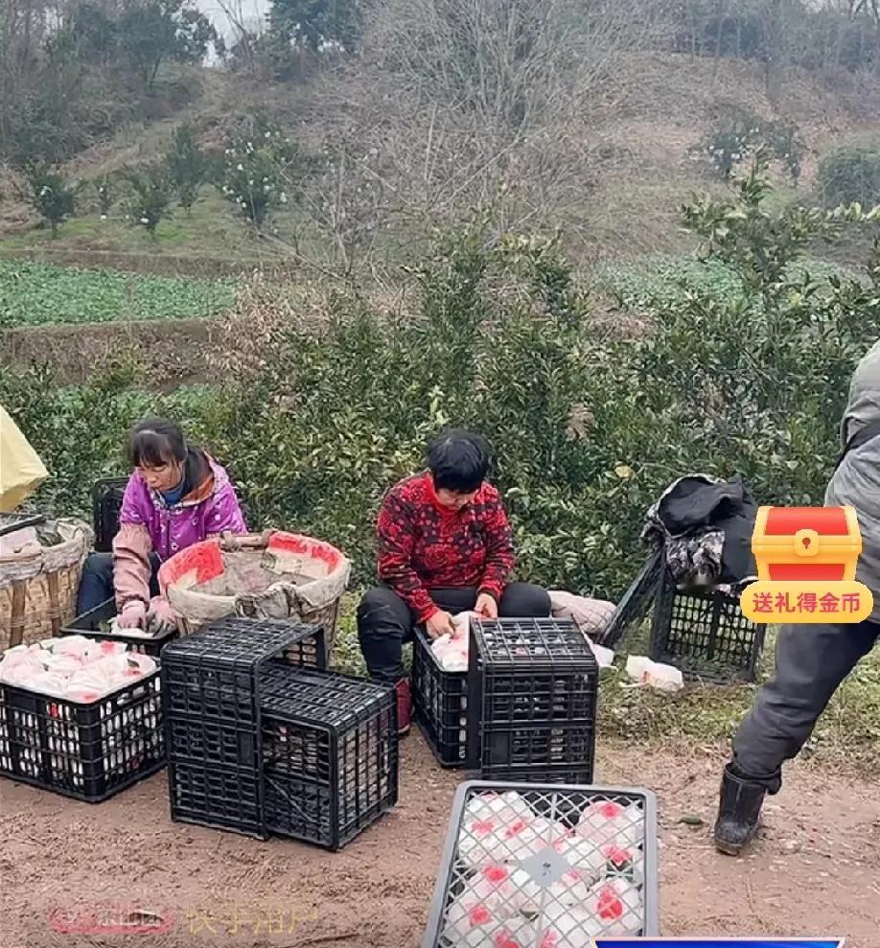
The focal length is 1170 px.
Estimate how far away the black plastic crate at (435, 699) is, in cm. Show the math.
Endpoints: (417, 630), (459, 768)
Real size ≈ 41.4 cm
Size in pixels = sqrt((459 - 417)^2 + (768 - 630)^2) = 144 px
Depth = focal length * real size / size in pixels = 1170 * 41.4 / 144 = 336.4 cm
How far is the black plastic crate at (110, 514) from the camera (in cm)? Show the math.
Endpoints: (112, 478), (97, 552)
Real size ≈ 29.9 cm
Size in pixels = sqrt((112 - 97)^2 + (552 - 478)^2) = 76 px
Depth = focal length * real size / size in pixels = 1170 * 29.9 / 76 = 460.3 cm
